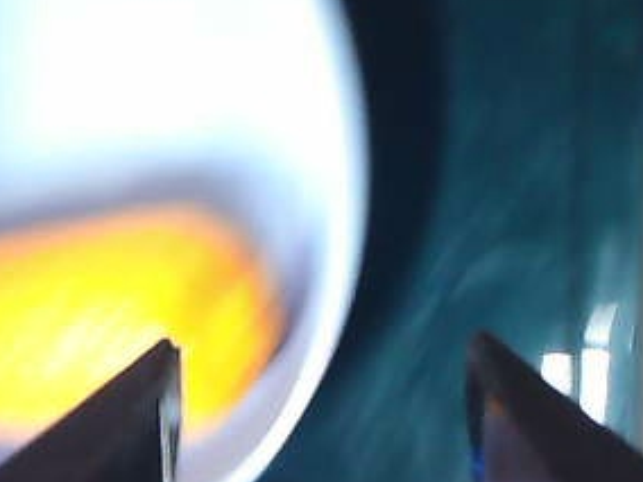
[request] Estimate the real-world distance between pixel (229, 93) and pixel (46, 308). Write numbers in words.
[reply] Six centimetres
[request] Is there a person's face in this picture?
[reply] No, there isn't.
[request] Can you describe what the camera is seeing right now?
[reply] The view is blurry and shows part of a white, rounded dish or container with something bright yellow-orange in it. It rests on a dark teal surface with some shiny reflections. Two dark gripper fingers poke in from the bottom of the picture.
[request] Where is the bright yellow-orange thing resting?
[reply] In the white rounded dish.
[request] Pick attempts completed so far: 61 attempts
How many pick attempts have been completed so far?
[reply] So far, 61 attempts have been completed.
